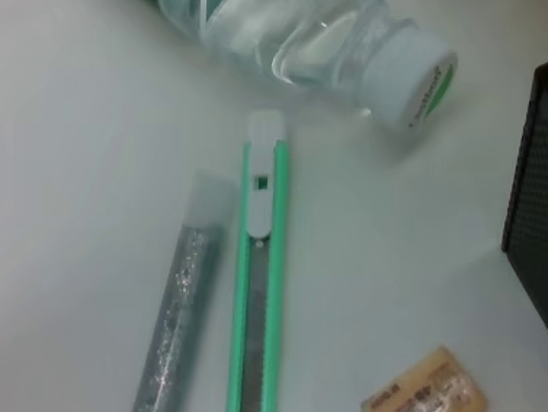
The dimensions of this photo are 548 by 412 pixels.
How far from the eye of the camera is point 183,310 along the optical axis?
0.936 ft

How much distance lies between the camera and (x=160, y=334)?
284 millimetres

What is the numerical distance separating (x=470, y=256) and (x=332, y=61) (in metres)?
0.078

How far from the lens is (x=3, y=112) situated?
13.24 inches

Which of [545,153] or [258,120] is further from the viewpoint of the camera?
[258,120]

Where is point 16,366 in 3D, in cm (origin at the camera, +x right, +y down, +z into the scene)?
(-8.3, 5.2, 29.5)

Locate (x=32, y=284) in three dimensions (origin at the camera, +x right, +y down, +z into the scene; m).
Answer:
(-0.081, 0.027, 0.306)

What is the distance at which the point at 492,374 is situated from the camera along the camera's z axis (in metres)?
0.269

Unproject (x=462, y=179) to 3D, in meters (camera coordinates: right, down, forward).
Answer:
(0.064, -0.009, 0.297)

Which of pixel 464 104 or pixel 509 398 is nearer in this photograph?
pixel 509 398

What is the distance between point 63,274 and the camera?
1.003 ft

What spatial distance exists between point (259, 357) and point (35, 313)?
0.260 ft

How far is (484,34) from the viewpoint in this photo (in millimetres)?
319

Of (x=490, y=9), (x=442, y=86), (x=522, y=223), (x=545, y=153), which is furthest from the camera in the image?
(x=490, y=9)

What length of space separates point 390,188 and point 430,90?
4.0 cm

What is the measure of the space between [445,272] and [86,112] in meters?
0.145

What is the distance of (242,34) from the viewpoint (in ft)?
0.959

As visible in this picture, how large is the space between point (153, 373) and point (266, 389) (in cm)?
3.6

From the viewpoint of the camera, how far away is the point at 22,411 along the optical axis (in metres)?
0.288

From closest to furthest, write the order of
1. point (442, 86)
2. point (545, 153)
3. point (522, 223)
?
1. point (545, 153)
2. point (522, 223)
3. point (442, 86)

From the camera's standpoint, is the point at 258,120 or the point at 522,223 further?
the point at 258,120

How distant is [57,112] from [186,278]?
0.089 metres

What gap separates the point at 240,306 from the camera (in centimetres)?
28.4
